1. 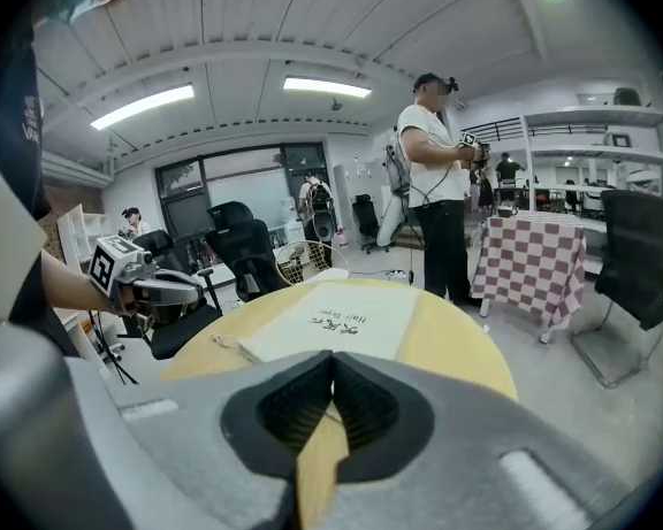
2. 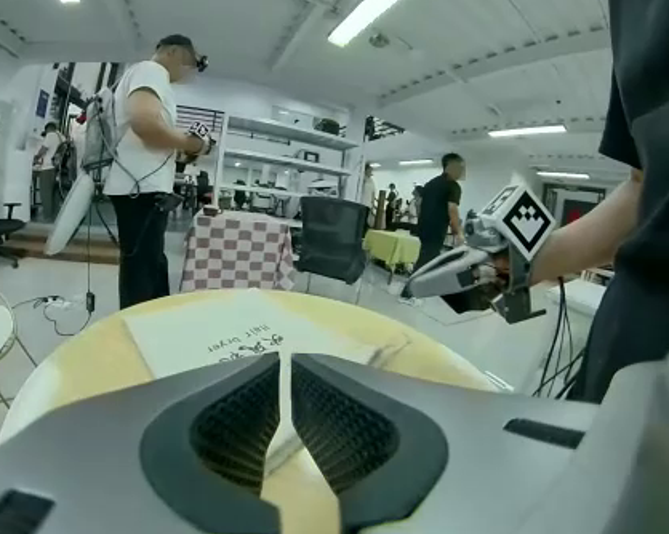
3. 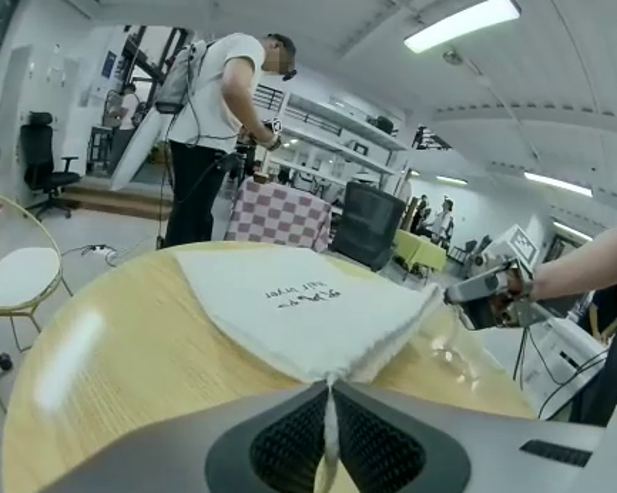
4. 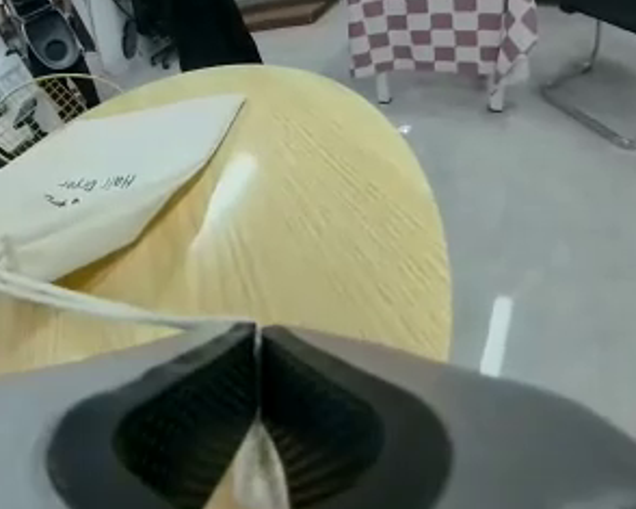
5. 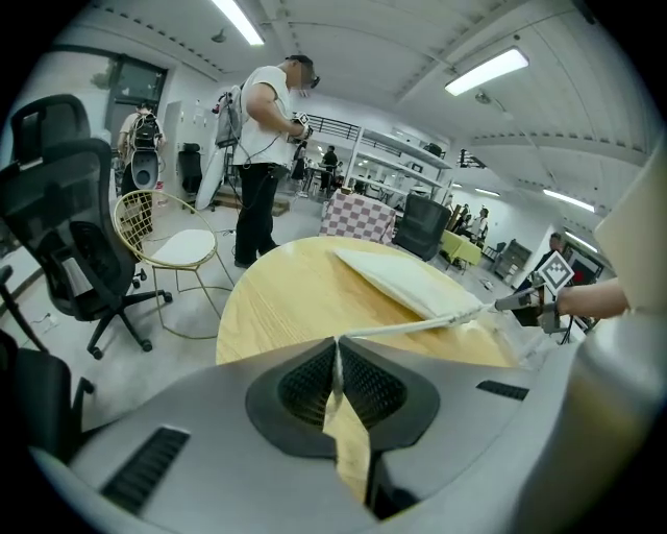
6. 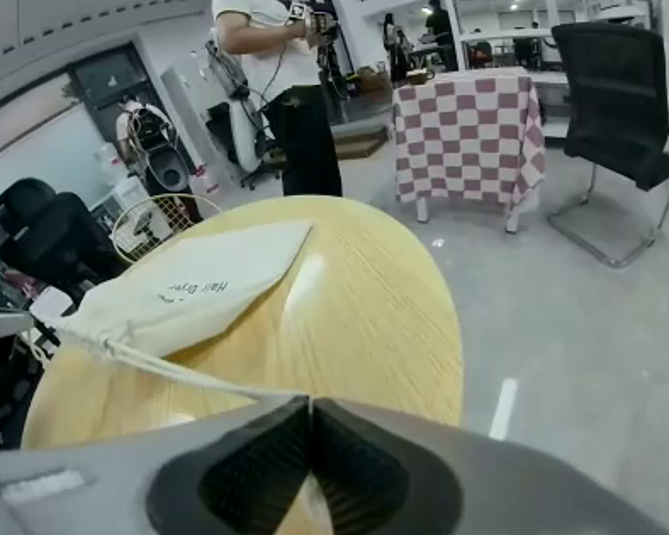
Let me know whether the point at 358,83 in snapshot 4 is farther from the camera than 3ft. Yes
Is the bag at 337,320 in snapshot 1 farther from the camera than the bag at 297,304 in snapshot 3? Yes
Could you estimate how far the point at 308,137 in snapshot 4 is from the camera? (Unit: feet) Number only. 0.8
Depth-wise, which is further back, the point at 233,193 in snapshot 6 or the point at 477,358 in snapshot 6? point at 233,193 in snapshot 6
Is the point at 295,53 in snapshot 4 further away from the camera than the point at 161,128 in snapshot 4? Yes
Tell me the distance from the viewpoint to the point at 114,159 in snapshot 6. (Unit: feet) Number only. 7.1
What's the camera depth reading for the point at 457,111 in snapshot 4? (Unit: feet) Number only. 4.5
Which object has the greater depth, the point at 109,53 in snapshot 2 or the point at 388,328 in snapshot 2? point at 109,53 in snapshot 2
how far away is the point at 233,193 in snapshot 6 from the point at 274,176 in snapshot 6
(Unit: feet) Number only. 2.0
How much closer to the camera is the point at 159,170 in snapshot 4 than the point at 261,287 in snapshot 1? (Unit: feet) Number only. 3.4
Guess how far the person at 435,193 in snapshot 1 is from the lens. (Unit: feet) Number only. 3.0
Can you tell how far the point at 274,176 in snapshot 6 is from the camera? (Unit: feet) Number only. 11.0
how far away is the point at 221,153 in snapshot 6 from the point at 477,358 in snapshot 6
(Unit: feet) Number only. 11.6
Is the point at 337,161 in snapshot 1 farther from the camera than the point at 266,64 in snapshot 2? Yes
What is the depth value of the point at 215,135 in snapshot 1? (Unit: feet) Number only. 8.1
